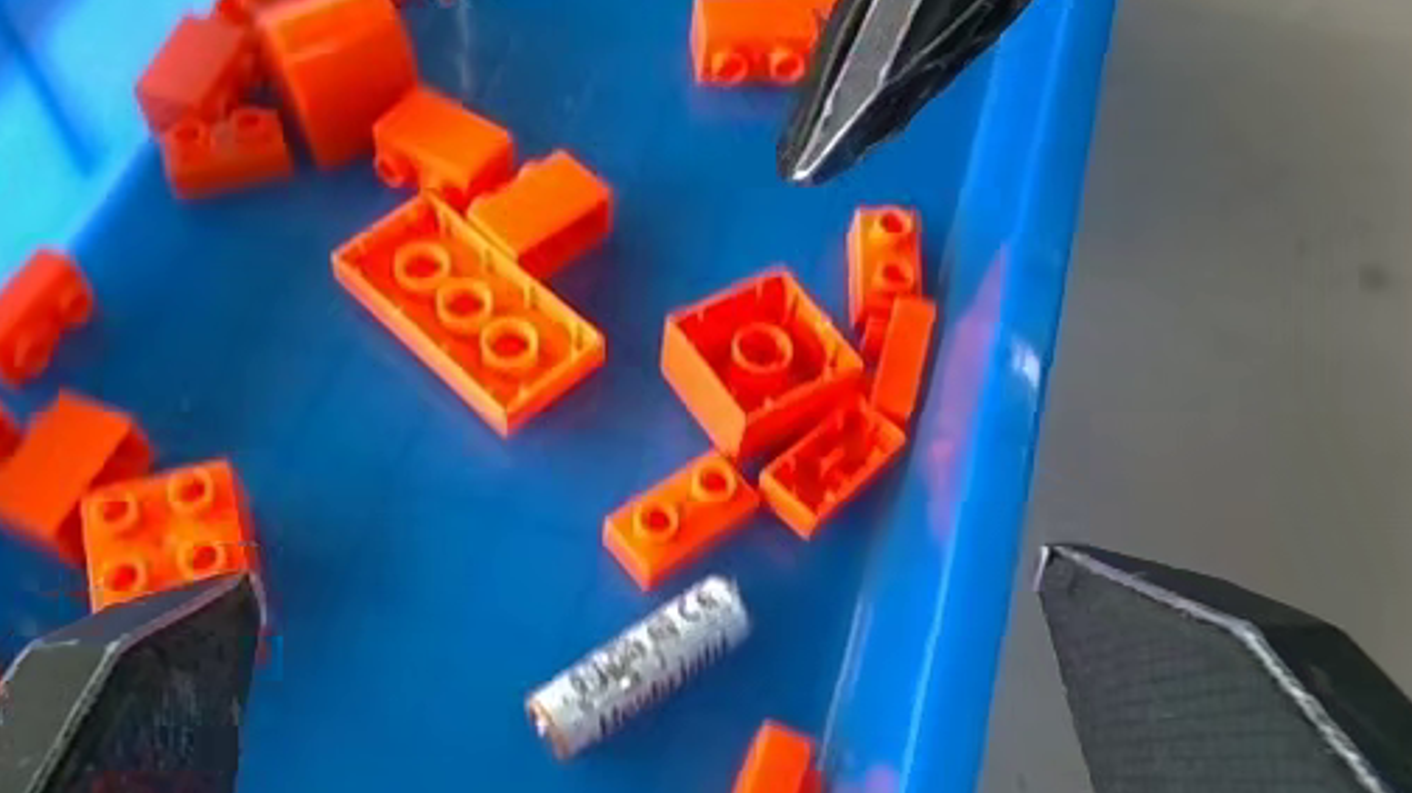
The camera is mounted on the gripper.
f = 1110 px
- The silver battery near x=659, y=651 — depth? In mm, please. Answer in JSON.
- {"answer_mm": 204}
